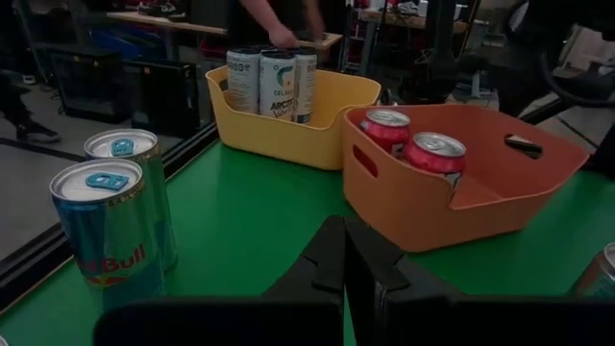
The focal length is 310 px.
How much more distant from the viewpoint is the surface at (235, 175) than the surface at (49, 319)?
Roughly 21.8 centimeters.
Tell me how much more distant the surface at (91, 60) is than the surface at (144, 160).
About 204.6 centimeters.
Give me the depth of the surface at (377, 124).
Roughly 39.3 centimeters from the viewpoint.
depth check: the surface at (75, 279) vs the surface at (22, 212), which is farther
I'd go with the surface at (22, 212).
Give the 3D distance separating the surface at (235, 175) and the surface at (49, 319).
27.0 centimeters or so.
